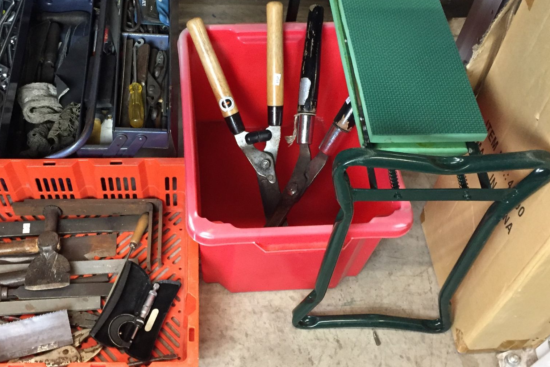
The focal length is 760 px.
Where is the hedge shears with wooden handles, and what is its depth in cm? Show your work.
Location: (232, 108)
Endpoints: (267, 4), (269, 217)
Span in the image = sqrt((269 - 267)^2 + (217 - 4)^2) = 213 px
Actual span ≈ 39.8 cm
Depth = focal length * actual span / span in the image = 760 * 39.8 / 213 = 142.0 cm
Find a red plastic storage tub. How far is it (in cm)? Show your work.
Location: (237, 182)
Endpoints: (227, 25), (302, 288)
Span in the image = sqrt((302 - 227)^2 + (288 - 25)^2) = 273 px
Actual span ≈ 54.5 cm
Depth = focal length * actual span / span in the image = 760 * 54.5 / 273 = 151.7 cm
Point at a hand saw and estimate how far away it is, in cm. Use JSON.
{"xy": [5, 341], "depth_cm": 132.9}
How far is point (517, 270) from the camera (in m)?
1.21
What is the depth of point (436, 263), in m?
1.51
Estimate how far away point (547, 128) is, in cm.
114.0
